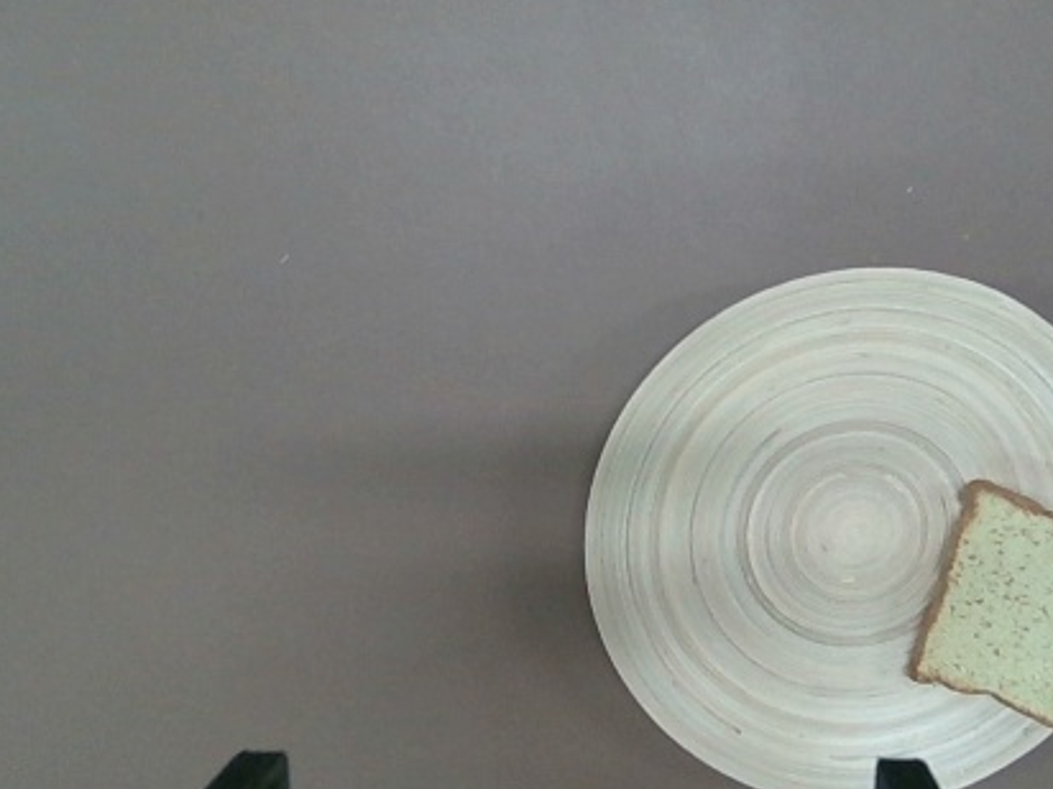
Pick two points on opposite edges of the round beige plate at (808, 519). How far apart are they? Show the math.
Actual size ≈ 29.7 cm
Opposite edges: (730, 776), (980, 284)
Size in the image = √((980 − 730)² + (776 − 284)²) = 552 px
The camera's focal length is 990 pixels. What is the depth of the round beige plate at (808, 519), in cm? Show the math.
Depth = focal length × actual size ÷ size in the image = 990 × 29.7 ÷ 552 = 53.3 cm
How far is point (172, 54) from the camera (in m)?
0.52
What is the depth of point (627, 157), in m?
0.52
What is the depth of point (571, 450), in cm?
55.2
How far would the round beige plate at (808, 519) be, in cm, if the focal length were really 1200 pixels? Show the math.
Depth = focal length × actual size ÷ size in the image = 1200 × 29.7 ÷ 552 = 64.6 cm
